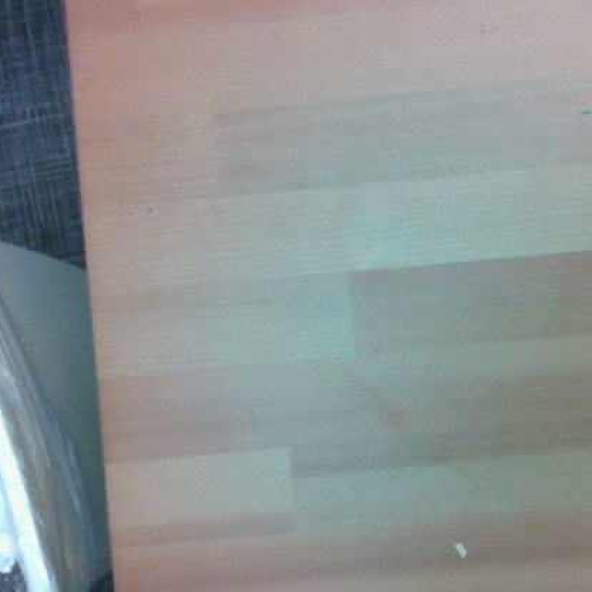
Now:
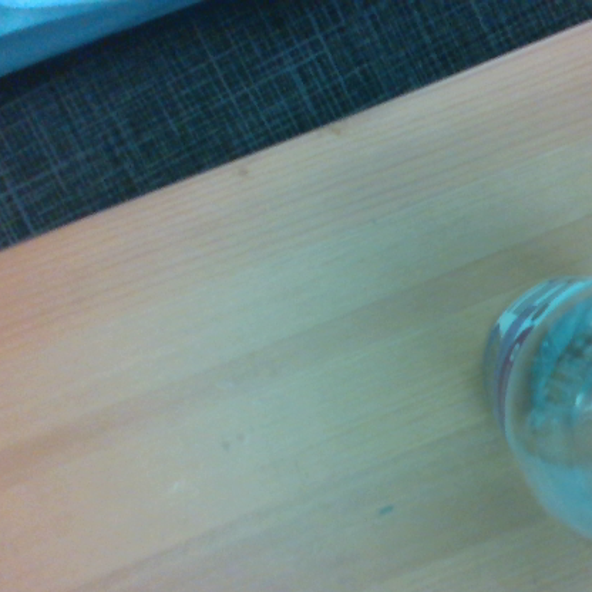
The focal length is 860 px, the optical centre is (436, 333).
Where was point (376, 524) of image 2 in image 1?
[576, 121]
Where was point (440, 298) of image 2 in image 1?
out of view
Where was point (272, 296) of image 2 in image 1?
out of view
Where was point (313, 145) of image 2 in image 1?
out of view
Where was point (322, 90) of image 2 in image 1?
out of view
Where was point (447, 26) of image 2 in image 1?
out of view
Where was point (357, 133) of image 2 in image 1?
out of view
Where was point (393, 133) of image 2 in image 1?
out of view
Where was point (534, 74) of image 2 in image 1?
out of view
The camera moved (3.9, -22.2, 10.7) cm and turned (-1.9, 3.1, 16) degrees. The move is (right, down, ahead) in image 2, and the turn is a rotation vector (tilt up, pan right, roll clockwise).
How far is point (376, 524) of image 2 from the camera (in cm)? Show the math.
In image 1: (576, 121)
Lens distortion: small
Corrected for the turn = (576, 121) rotated by (1.9, -3.1, -16) degrees = (462, 68)
Disparity in y = 68 - 524 = -456 px
Pixels from centre = 68 - 333 = -265 px
Depth = (focal length · move down - pixels from centre · move ahead) / disparity = (860 · (-22.2) - (-265) · 10.7) / (-456) = (-19092 - (-2835.5)) / (-456) = -16256.5 / (-456) = 35.7 cm
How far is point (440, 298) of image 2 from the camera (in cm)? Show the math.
In image 1: out of view, so can't triangulate
Estimated depth ≈ 35.8 cm
